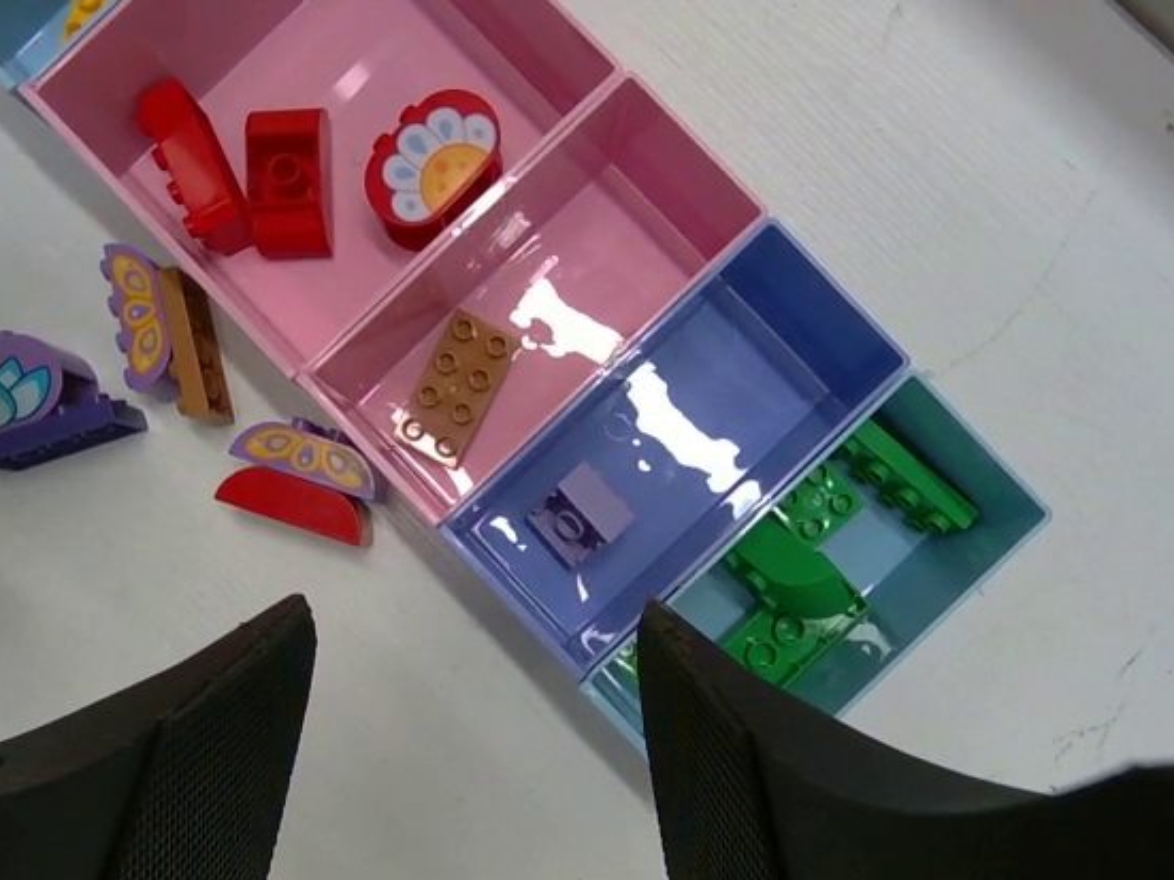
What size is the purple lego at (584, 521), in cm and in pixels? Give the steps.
Real size ~ 3.0 cm
Opposite edges: (554, 492), (606, 543)
Size in the image = sqrt((606 - 554)**2 + (543 - 492)**2) = 73 px
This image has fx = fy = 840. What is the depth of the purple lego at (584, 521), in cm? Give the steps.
Depth = focal length * real size / size in the image = 840 * 3.0 / 73 = 34.5 cm
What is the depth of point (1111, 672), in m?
0.368
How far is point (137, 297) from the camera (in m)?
0.344
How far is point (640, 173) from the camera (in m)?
0.356
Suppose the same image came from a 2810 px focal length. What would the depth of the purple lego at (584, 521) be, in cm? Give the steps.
Depth = focal length * real size / size in the image = 2810 * 3.0 / 73 = 115.5 cm
